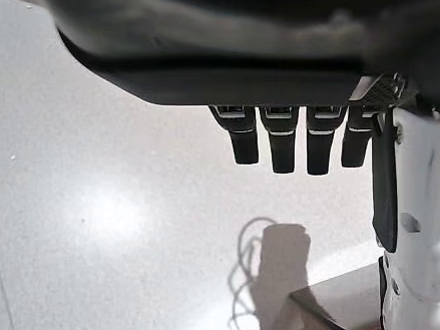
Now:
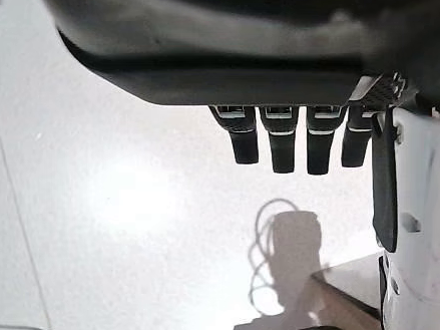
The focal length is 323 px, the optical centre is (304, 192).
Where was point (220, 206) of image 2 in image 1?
[198, 227]
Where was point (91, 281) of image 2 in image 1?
[64, 306]
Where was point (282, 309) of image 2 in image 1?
[260, 329]
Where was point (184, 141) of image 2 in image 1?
[163, 163]
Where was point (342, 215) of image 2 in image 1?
[320, 234]
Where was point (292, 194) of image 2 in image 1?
[270, 214]
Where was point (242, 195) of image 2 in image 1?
[220, 215]
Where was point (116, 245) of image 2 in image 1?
[91, 268]
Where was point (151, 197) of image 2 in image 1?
[128, 219]
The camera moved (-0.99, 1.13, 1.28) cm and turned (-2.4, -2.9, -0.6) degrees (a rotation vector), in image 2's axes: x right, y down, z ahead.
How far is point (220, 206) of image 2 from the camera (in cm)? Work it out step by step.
In image 1: (198, 227)
Lens distortion: small
Without the rotation = (198, 227) rotated by (2.4, 2.9, 0.6) degrees = (216, 212)
Parallax in y = 212 − 206 = 6 px, too small to triangulate
Estimated depth ≈ 58.6 cm
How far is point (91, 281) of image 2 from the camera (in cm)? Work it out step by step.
In image 1: (64, 306)
Lens distortion: small
Without the rotation = (64, 306) rotated by (2.4, 2.9, 0.6) degrees = (90, 285)
Parallax in y = 285 − 281 = 4 px, too small to triangulate
Estimated depth ≈ 53.4 cm
